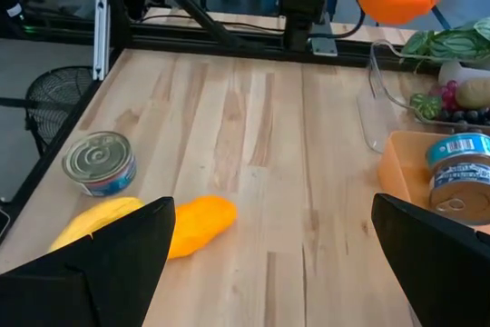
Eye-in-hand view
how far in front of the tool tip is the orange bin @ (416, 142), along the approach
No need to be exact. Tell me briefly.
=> Close to 0.30 m.
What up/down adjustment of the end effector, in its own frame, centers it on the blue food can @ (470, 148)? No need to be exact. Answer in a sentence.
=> Move the gripper 0.06 m down.
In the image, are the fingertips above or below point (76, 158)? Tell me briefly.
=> The fingertips appear below point (76, 158) in the image.
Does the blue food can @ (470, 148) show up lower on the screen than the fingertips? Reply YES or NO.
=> NO.
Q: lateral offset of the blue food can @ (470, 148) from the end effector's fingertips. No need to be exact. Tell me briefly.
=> Something like 0.27 m right.
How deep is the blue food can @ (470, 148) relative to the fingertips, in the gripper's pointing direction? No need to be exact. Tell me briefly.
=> 0.26 m forward.
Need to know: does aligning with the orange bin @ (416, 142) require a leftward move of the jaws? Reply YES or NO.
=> NO.
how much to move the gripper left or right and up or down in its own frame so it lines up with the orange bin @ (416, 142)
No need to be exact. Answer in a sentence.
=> You'd move 0.22 m right and 0.07 m down.
